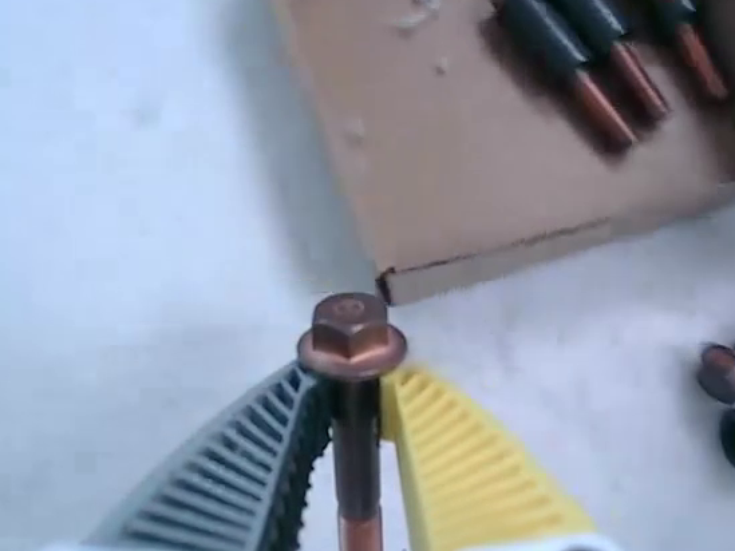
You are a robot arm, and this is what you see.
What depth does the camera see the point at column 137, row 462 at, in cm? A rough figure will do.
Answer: 23
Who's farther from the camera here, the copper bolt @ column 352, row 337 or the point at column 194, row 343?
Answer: point at column 194, row 343
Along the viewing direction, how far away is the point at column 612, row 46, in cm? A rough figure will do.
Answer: 24
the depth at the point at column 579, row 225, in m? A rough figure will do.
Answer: 0.22
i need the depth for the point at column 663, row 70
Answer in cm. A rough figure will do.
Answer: 25
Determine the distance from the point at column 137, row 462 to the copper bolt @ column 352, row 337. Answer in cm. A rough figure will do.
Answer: 15
